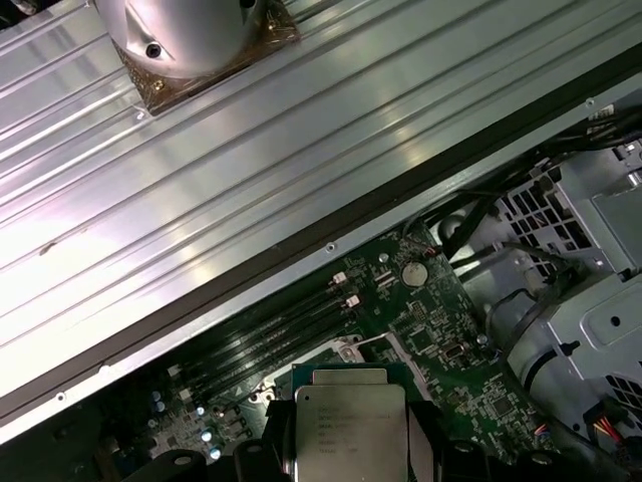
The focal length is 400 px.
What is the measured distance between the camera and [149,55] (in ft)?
1.131

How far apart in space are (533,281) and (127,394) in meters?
0.348

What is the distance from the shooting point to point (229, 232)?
1.181 feet

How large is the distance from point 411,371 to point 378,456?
183 millimetres

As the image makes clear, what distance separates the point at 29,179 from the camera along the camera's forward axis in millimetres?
371

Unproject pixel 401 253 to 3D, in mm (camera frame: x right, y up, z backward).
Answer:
(66, -6, -326)

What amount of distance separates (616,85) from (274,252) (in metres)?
0.176

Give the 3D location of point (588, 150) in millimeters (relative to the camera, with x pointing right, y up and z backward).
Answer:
(164, 59, -240)

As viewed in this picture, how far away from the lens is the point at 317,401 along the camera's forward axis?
14.2 cm

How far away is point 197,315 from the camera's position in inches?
7.00

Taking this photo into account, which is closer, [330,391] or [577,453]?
[330,391]

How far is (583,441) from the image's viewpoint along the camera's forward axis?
0.286 m

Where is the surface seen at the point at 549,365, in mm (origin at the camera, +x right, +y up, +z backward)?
(188, -98, -323)

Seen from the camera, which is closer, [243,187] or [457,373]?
[457,373]

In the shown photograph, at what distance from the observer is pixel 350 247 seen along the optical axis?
17.9 cm

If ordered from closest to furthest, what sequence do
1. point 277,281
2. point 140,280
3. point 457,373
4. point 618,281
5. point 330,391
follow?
point 330,391 → point 277,281 → point 618,281 → point 457,373 → point 140,280

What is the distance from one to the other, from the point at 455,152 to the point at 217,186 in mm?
242

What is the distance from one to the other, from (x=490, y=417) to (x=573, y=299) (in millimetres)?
126

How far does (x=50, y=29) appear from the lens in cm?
38.9

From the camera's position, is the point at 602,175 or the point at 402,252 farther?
the point at 402,252

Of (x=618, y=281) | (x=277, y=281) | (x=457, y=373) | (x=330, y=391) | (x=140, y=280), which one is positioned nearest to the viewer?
(x=330, y=391)

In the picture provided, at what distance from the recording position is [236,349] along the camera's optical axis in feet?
1.046

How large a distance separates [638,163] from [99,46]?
0.460 m
